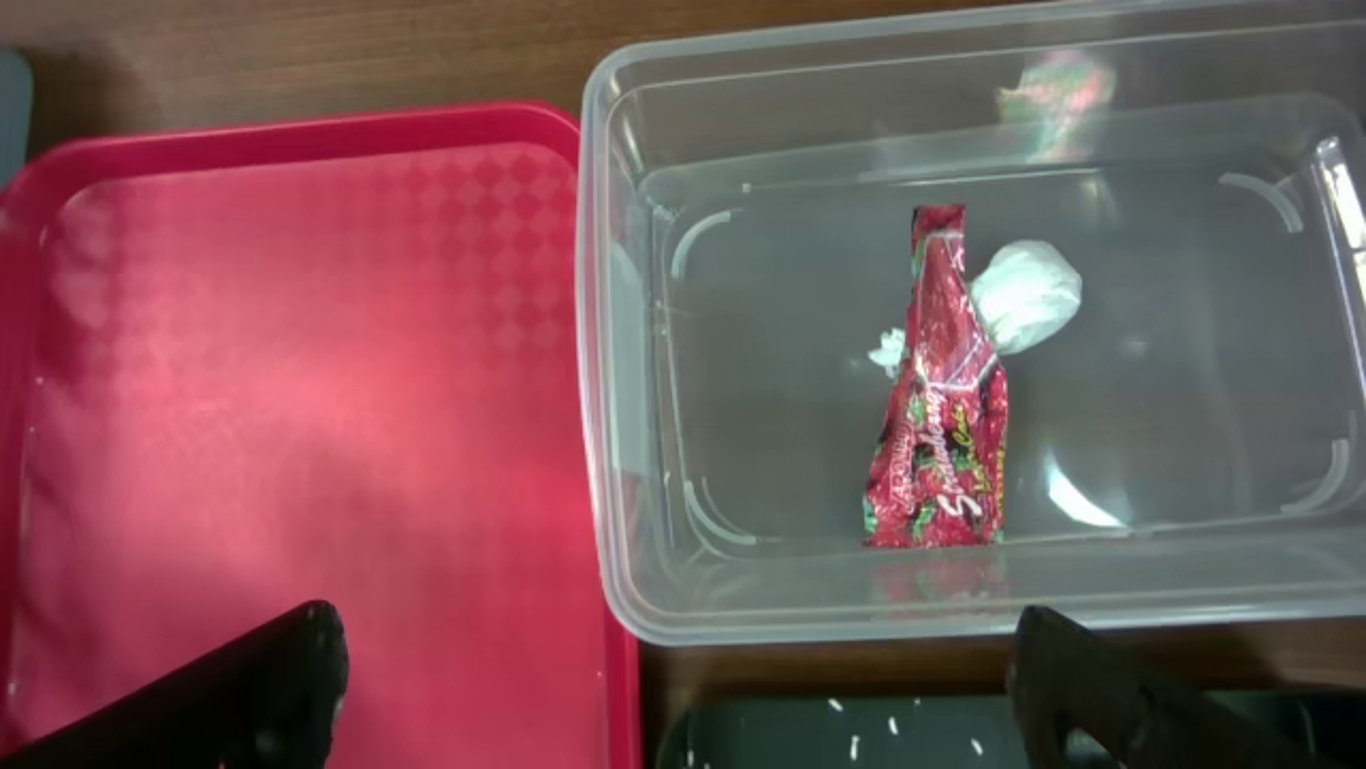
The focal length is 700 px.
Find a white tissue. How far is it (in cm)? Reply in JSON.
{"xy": [1027, 289], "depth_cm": 26.7}
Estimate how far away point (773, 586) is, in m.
0.245
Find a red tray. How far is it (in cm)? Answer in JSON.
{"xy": [291, 434], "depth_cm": 31.2}
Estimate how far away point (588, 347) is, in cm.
20.6
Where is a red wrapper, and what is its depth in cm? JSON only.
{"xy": [935, 483], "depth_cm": 27.0}
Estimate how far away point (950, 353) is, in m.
0.263
